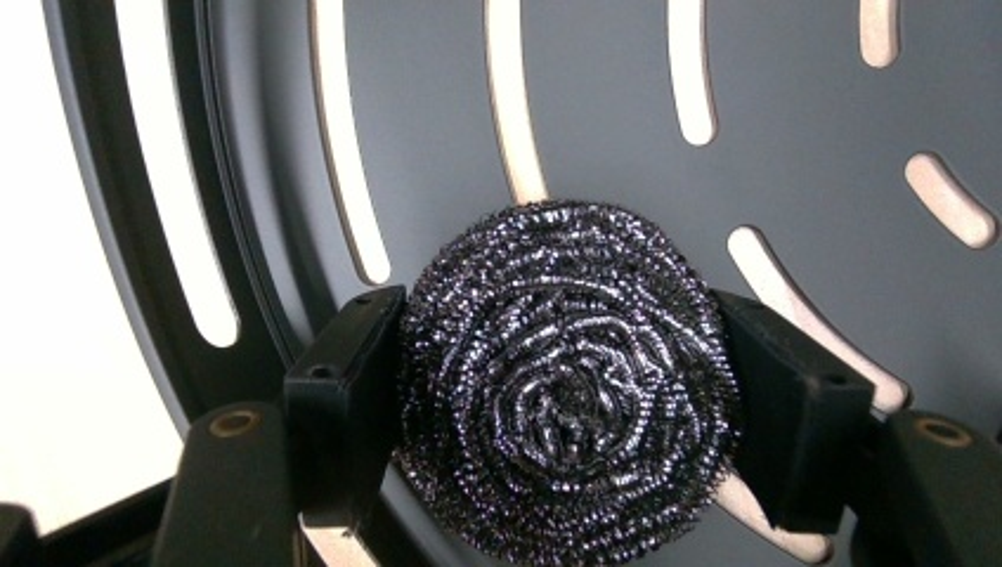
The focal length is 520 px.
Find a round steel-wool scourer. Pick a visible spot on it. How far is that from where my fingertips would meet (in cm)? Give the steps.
Where the fingertips would meet: pixel (540, 313), depth: about 11.2 cm
Round steel-wool scourer: pixel (568, 390), depth: about 6.6 cm
Forward = object depth - fingertip depth = 6.6 - 11.2 = -4.6 cm
Right of the fingertips: about 0.0 cm
Down from the fingertips: about 0.7 cm
Distance = sqrt(forward^2 + right^2 + down^2) = sqrt((-4.6)^2 + 0.0^2 + 0.7^2) = 4.7 cm
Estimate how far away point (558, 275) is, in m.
0.07
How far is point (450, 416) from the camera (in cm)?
7.0
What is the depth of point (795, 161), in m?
0.12
